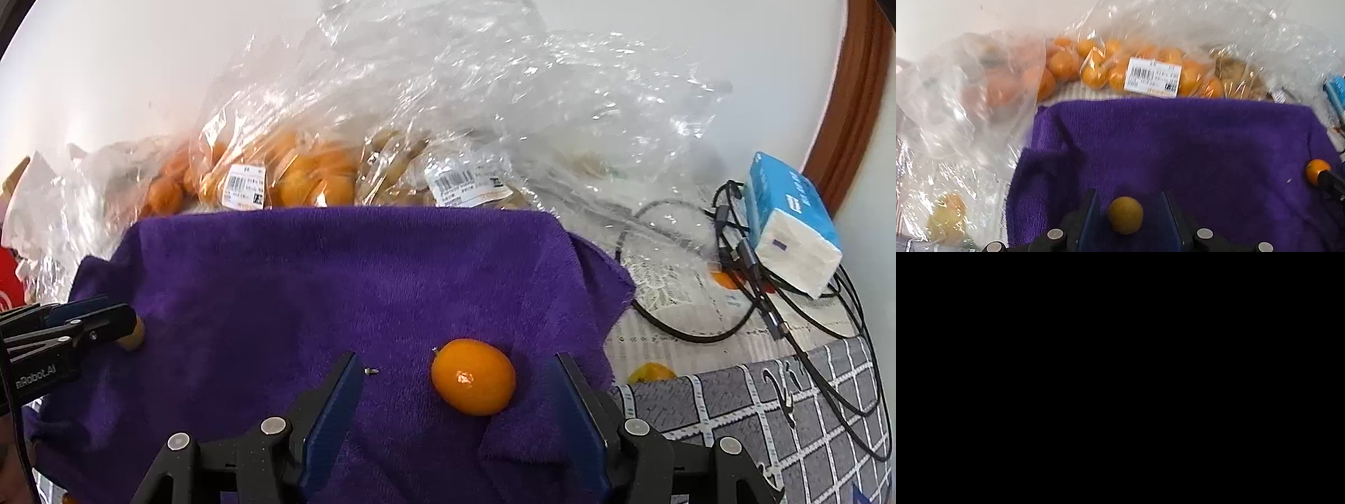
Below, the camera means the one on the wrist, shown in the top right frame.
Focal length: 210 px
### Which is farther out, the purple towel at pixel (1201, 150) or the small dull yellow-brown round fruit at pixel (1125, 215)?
The purple towel is deeper.

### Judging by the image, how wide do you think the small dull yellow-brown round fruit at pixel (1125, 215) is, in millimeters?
Somewhere near 24 millimeters.

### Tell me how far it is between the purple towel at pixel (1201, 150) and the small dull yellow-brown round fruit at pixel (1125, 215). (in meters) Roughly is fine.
That's roughly 0.10 meters.

